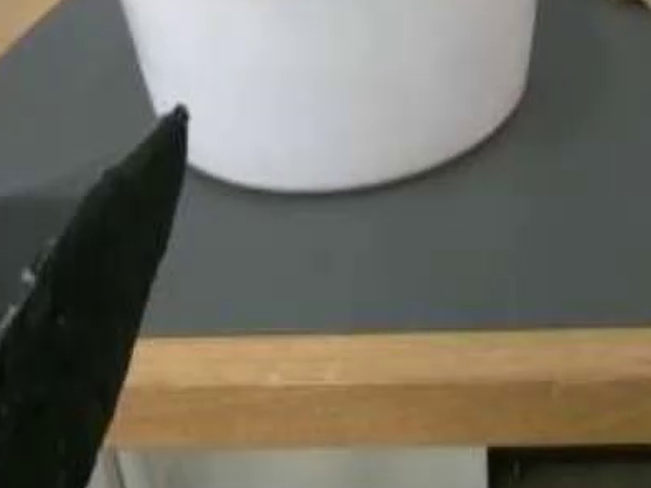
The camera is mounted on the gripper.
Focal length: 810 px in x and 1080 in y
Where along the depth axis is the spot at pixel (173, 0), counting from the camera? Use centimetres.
32.3cm
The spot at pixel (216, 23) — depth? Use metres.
0.316m
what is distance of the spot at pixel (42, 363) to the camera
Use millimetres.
91mm
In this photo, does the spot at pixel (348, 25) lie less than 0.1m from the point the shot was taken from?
no
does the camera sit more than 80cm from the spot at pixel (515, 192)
no
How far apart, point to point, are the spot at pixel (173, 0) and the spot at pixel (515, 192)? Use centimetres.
15.0cm
